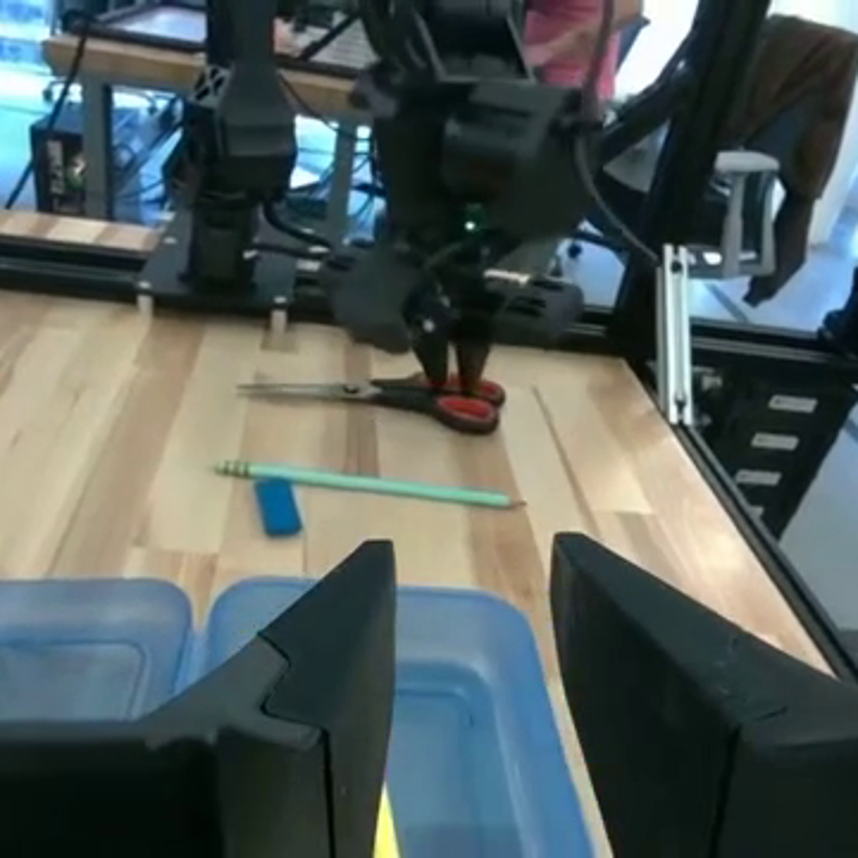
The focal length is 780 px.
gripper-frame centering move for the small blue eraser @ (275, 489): 3.3 in to the left, 4.9 in down
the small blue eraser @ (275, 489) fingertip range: 13.6 in
